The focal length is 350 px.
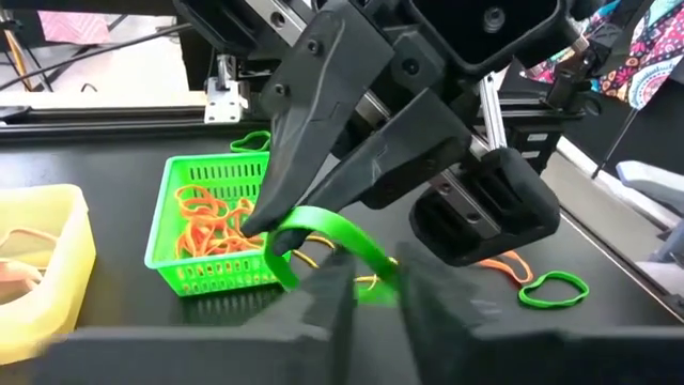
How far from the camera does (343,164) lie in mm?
113

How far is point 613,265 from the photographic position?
14.81 inches

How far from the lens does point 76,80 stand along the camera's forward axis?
2.67 metres

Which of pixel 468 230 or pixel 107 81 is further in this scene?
pixel 107 81

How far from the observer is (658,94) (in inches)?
72.92

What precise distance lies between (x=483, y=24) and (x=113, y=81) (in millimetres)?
3307

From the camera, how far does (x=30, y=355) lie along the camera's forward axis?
0.788ft

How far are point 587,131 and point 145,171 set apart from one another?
2729 mm

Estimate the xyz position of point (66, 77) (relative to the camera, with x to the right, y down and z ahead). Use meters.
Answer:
(-2.197, -0.933, 2.702)

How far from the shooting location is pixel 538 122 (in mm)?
680

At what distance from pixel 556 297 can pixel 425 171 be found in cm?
28.0

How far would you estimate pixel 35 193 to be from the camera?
288 mm

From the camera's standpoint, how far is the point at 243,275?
0.29 m

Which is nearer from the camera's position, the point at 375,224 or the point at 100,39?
the point at 375,224

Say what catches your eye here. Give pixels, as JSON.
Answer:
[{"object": "green rubber band", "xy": [322, 229]}]

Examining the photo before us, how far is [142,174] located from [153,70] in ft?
10.25

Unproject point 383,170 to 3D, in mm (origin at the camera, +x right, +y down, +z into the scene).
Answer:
(13, -9, 121)

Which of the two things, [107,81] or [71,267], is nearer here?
[71,267]
